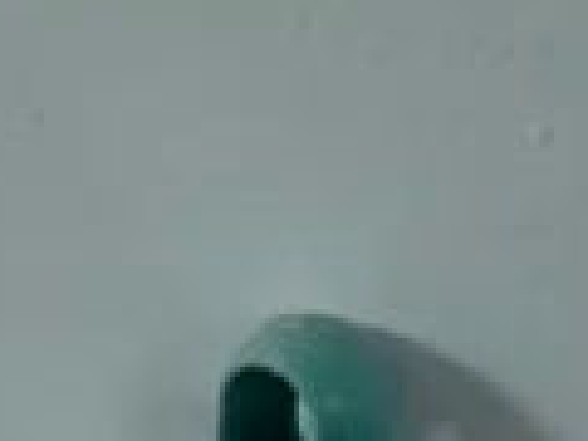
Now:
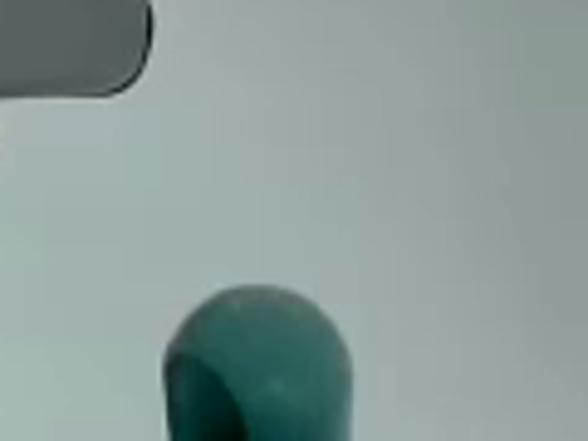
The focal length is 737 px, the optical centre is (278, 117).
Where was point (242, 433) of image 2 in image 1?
on the gripper
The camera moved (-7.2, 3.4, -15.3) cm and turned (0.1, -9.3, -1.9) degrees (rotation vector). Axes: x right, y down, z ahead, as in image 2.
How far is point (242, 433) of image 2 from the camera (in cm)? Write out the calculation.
Same point in image 1: it moves with the camera, so can't triangulate
Estimated depth ≈ 8.9 cm
